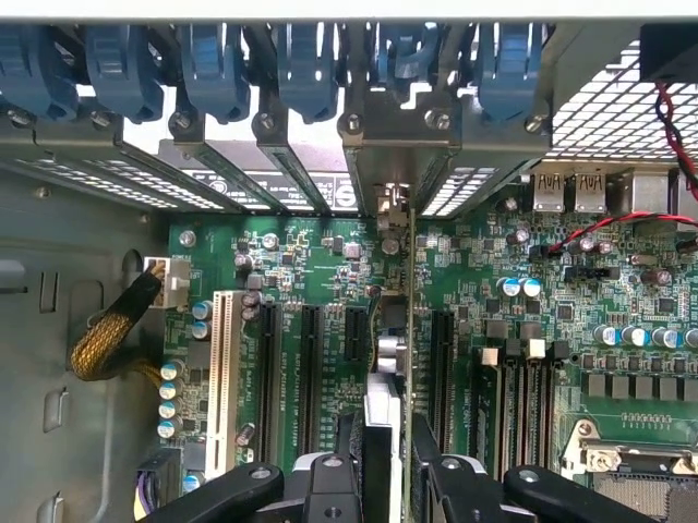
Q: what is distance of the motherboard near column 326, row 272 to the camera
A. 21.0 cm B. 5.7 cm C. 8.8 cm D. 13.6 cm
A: A
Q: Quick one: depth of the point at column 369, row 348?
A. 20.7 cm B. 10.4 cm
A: A
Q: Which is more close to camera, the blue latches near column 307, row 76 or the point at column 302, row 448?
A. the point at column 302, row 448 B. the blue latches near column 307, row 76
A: B
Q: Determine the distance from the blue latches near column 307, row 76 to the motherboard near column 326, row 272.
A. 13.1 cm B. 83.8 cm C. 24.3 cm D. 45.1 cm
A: A
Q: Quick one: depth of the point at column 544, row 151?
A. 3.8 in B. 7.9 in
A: A
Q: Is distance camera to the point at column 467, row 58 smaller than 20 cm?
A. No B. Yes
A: B
